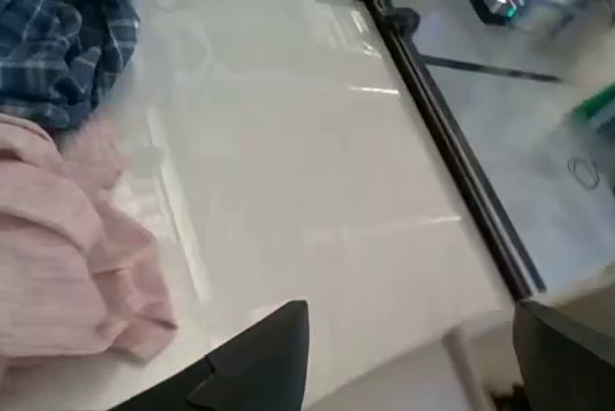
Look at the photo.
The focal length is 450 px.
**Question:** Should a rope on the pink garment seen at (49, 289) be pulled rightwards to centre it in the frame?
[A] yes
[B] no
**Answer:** A

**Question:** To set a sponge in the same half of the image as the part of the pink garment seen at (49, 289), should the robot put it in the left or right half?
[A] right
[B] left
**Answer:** B

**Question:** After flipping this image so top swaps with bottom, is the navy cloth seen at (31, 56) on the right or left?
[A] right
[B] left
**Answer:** B

